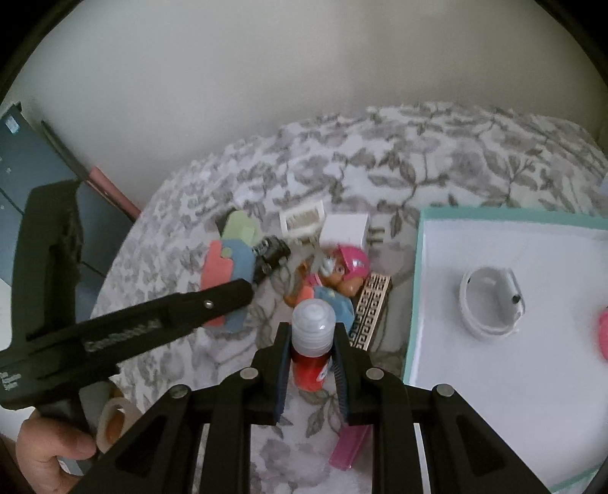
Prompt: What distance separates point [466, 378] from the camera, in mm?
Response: 127 mm

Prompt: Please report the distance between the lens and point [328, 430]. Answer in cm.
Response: 15.3 cm

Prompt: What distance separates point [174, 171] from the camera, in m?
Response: 0.719 m

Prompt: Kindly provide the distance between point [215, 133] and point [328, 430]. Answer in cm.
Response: 74.6 cm

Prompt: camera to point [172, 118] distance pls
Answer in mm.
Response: 549 mm

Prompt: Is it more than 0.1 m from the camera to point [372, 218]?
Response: Yep

